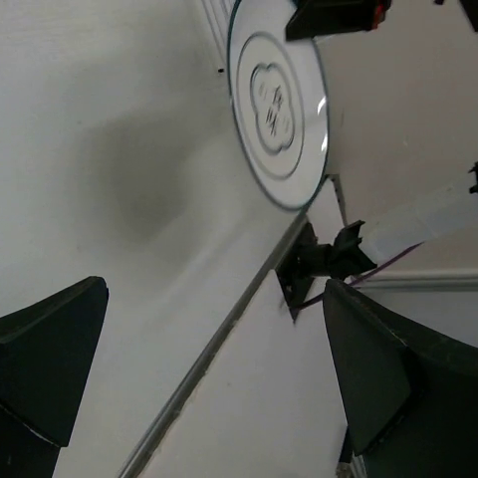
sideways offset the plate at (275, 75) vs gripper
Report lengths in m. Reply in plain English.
To be in line with the plate at (275, 75), the fingertips should slide 0.045 m to the right.
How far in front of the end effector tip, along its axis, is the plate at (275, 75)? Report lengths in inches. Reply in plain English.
Along where the gripper points, the separation between its tips and the plate at (275, 75) is 9.3 in.
